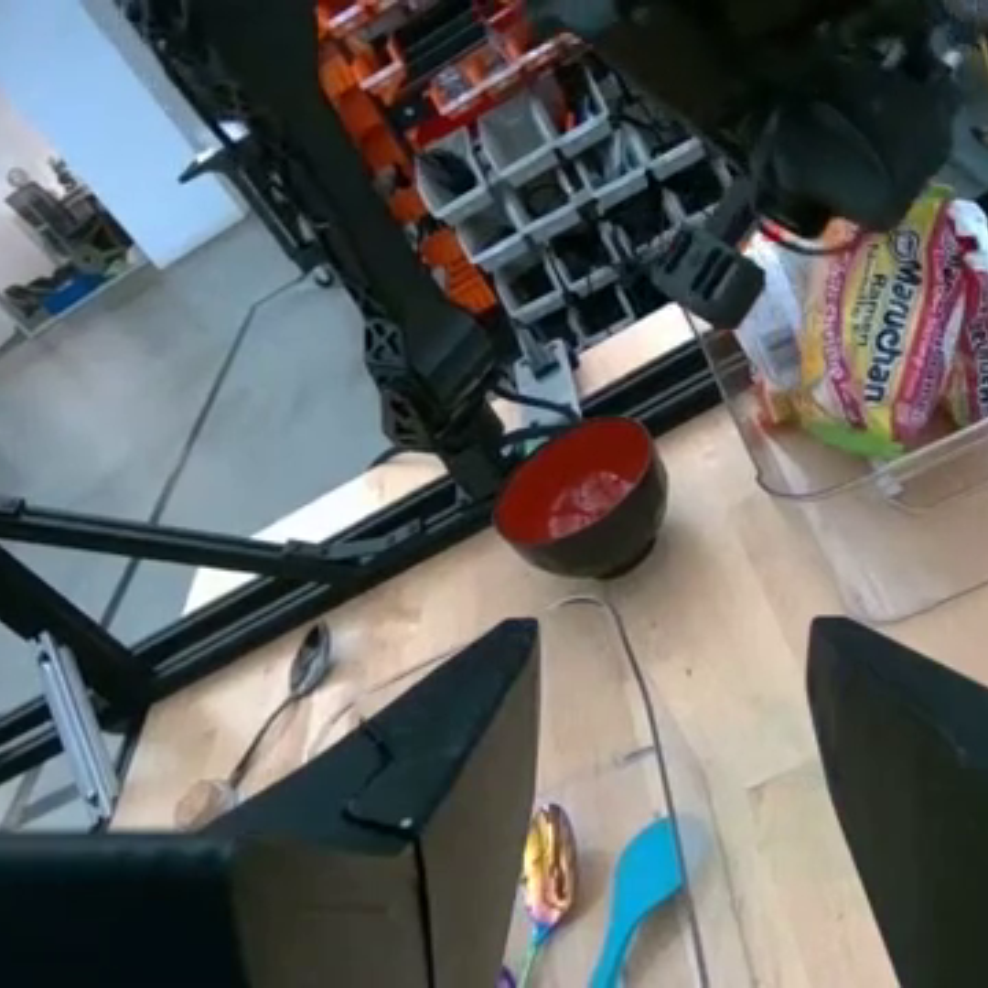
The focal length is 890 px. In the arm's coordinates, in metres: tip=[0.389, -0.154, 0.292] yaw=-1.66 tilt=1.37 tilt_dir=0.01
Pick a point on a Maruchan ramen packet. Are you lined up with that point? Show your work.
Maruchan ramen packet: pixel (904, 316)
Where the gripper would land if lowered straight down: below the image
Gap right in the image ≈ 0.093 m
Gap up in the image ≈ 0.359 m
Image right, in the arm's axes = (cos(yaw), sin(yaw)) = (cos(-1.66), sin(-1.66)) = (-0.089, -0.996)
Image up, in the arm's axes = (-sin(yaw), cos(yaw)) = (0.996, -0.089)
Move = gap right × image right + gap up × image up = 0.093 × (-0.089, -0.996) + 0.359 × (0.996, -0.089) = (0.349, -0.125) m
Goal = tip + move = (0.389, -0.154) + (0.349, -0.125) = (0.738, -0.279) m
Length of the move = √(0.349² + (-0.125)²) = 0.371 m
Lined up (within 0.02 m)? 0.371 ≥ 0.02, so no
